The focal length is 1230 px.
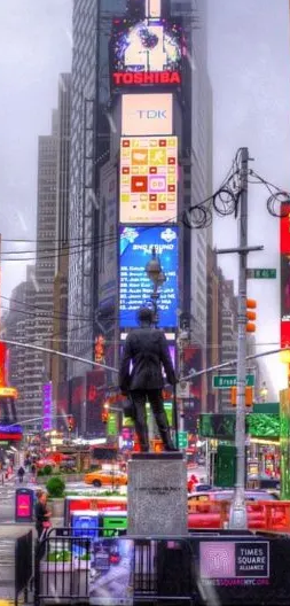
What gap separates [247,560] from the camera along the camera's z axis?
17839 mm

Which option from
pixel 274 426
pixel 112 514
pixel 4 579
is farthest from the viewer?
pixel 274 426

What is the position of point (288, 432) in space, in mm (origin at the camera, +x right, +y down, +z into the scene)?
(5637, 5066, 48862)

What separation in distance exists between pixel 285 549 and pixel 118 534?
3.48 m

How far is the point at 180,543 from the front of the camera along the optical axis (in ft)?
58.4

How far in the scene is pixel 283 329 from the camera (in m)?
54.3

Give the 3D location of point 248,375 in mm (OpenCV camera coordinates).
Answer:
(2649, 1866, 31814)

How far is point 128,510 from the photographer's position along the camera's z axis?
738 inches

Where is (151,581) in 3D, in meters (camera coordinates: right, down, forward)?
(0.10, 4.01, 18.04)

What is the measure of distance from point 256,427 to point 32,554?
39.4 m

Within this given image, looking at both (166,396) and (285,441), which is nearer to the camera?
(285,441)

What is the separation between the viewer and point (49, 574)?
60.2ft

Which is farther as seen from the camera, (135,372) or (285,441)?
(285,441)

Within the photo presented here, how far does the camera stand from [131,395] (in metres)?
19.4

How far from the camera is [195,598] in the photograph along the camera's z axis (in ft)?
59.3

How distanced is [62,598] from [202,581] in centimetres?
210

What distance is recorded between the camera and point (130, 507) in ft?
61.1

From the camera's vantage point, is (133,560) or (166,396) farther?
(166,396)

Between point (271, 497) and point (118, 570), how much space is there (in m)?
23.0

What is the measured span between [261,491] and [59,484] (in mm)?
14643

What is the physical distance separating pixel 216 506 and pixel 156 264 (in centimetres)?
771

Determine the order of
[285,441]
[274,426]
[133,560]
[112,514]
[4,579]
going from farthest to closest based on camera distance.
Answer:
[274,426]
[285,441]
[112,514]
[4,579]
[133,560]

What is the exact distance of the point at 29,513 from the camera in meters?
43.8
